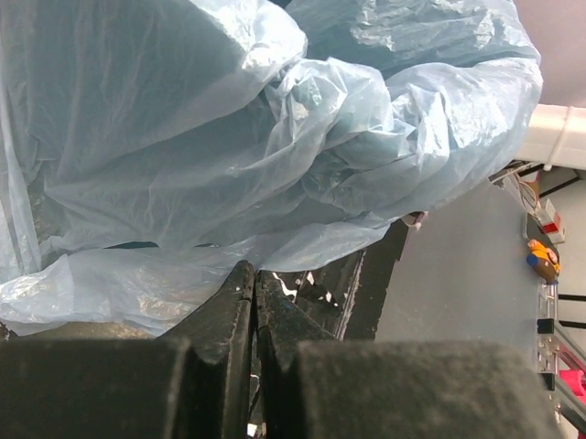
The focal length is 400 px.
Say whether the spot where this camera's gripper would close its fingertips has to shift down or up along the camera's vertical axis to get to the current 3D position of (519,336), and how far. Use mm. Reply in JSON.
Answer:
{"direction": "down", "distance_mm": 185}

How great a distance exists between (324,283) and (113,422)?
437 millimetres

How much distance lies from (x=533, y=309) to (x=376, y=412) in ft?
2.894

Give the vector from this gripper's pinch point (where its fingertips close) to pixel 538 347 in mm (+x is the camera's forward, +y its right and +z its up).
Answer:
(604, 461, -214)

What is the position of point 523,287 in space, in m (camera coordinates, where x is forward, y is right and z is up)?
(0.778, 0.432, -0.129)

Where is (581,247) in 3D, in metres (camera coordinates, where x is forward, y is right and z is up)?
(2.437, 1.680, -0.164)

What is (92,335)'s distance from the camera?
0.938 ft

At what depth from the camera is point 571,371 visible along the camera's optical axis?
0.819m

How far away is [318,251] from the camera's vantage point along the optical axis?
13.4 centimetres

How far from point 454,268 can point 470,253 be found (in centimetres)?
6.4

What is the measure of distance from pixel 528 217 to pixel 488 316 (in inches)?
12.98

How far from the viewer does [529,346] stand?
0.728 metres

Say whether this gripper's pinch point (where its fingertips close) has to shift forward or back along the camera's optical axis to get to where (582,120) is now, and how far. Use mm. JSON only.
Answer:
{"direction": "forward", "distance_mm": 290}

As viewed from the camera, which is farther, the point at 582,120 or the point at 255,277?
the point at 582,120

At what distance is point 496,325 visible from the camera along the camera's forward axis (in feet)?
2.219

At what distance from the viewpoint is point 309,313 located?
0.433 meters

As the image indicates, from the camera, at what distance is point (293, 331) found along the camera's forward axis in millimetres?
83

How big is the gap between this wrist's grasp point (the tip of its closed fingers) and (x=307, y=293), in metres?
0.296

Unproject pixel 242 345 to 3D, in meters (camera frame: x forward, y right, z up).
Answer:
(0.083, -0.011, -0.027)

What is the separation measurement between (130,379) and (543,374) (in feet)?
2.777

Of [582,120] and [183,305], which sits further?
[582,120]

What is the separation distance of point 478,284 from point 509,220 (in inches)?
8.71

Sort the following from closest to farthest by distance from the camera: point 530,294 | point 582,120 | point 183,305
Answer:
point 183,305
point 582,120
point 530,294

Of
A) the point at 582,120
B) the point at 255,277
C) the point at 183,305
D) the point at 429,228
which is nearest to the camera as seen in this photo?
the point at 255,277

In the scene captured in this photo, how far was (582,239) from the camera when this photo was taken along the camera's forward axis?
8.031 feet

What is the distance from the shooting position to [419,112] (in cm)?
11.6
